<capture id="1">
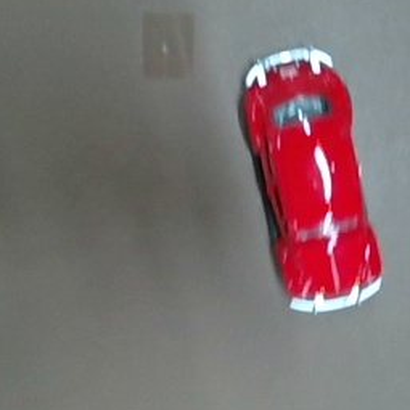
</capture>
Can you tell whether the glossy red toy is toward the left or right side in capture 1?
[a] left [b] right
b
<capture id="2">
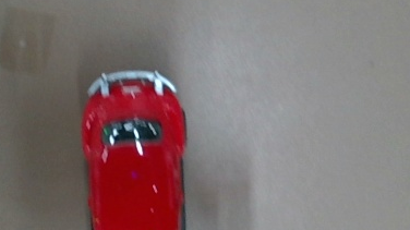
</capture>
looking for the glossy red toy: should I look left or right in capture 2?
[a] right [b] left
b
